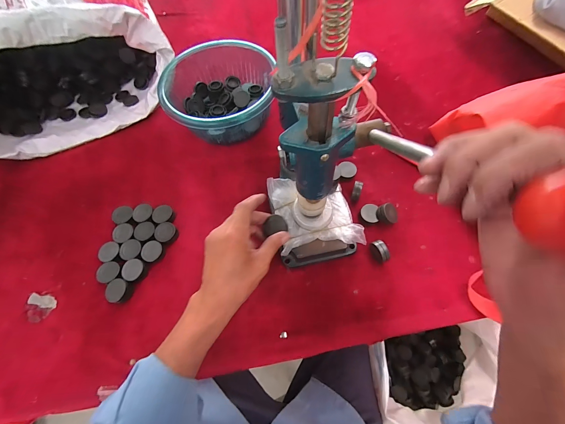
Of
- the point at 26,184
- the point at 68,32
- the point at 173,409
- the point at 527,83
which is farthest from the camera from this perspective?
the point at 26,184

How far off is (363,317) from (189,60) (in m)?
0.56

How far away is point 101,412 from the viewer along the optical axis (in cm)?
26.7

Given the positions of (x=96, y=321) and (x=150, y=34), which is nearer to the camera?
(x=96, y=321)

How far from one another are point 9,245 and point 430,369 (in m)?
0.86

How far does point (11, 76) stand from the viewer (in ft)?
1.77

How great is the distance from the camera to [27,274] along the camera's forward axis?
1.333ft

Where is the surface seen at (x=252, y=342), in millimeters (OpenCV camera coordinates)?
(-41, 176, 348)

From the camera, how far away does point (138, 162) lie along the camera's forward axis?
1.631ft

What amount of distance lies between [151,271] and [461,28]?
0.85m

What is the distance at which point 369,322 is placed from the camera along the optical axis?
14.14 inches

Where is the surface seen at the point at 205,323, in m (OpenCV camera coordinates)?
(-0.083, 0.120, 0.279)

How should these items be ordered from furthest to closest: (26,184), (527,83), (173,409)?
(26,184)
(527,83)
(173,409)

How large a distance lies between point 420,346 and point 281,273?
0.45m

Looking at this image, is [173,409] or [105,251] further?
[105,251]

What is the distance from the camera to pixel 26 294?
394mm

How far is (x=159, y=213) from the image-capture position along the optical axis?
1.391 ft

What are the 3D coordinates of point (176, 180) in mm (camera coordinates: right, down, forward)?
(-194, -58, 472)

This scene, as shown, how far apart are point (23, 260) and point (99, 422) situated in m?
0.32

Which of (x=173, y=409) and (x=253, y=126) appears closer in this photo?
(x=173, y=409)

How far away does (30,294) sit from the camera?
0.39 m

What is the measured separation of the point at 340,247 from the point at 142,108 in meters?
0.50

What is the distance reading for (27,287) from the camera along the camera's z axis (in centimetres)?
39.7
